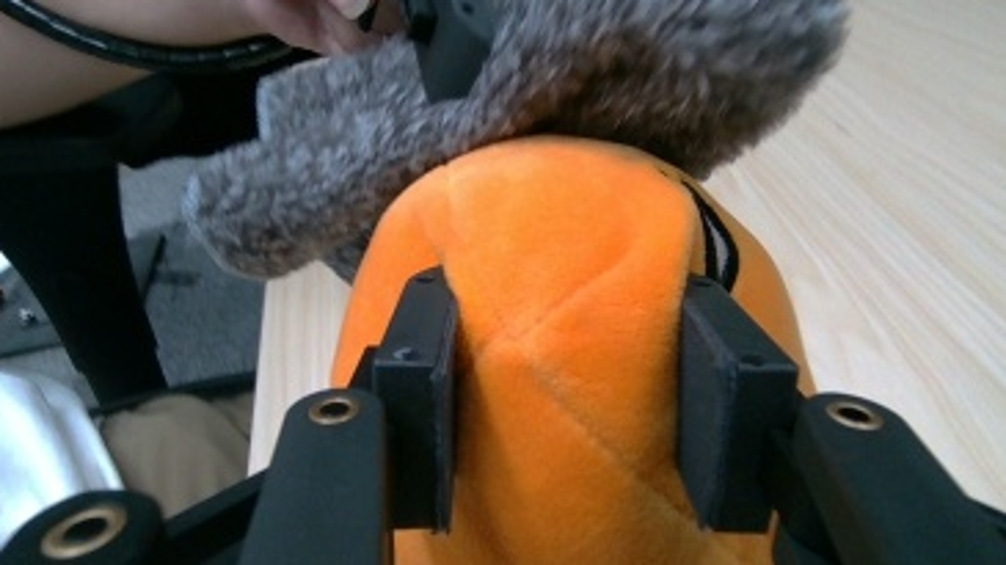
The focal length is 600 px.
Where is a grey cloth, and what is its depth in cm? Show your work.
Pixel: (668, 45)
Opposite edges: (188, 191), (845, 4)
Size in pixels = sqrt((845 - 188)^2 + (191 - 4)^2) = 683 px
Physical size: about 13.8 cm
Distance = focal length * physical size / size in pixels = 600 * 13.8 / 683 = 12.1 cm
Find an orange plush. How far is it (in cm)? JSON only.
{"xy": [552, 219], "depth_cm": 9.2}
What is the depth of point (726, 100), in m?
0.120
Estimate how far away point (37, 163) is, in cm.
33.9
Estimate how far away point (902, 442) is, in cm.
6.1
